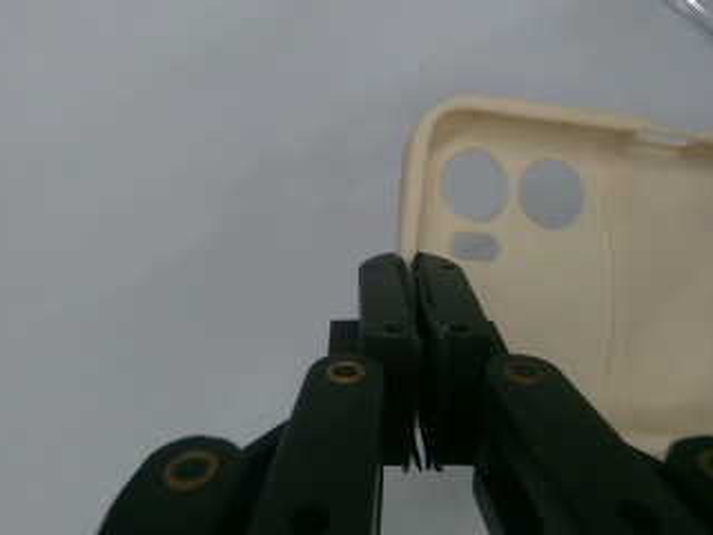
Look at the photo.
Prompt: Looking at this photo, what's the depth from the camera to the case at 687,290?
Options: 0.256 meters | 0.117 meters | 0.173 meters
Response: 0.117 meters

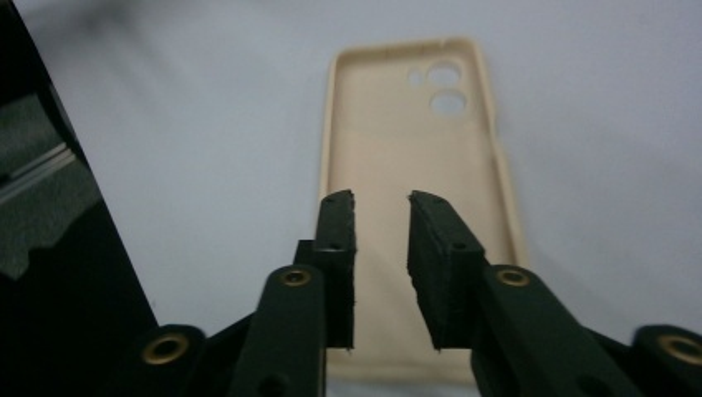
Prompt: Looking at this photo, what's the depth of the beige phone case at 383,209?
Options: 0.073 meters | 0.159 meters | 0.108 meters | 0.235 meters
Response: 0.159 meters

